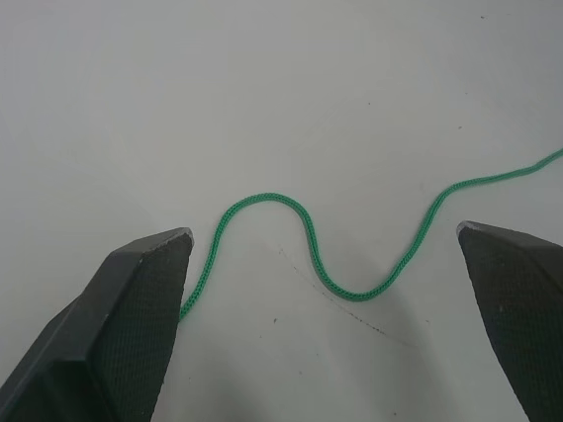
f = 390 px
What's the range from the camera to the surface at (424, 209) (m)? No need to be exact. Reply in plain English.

Seen from the camera, the surface at (424, 209) lies at a depth of 0.17 m.

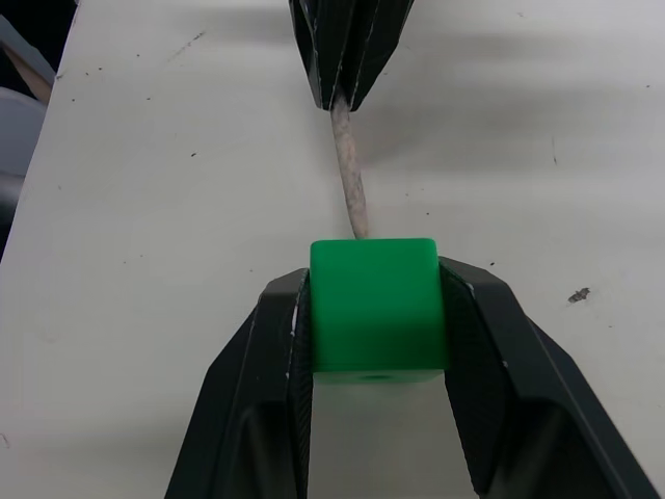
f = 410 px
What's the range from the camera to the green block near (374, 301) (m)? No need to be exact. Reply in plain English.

Seen from the camera, the green block near (374, 301) lies at a depth of 0.08 m.

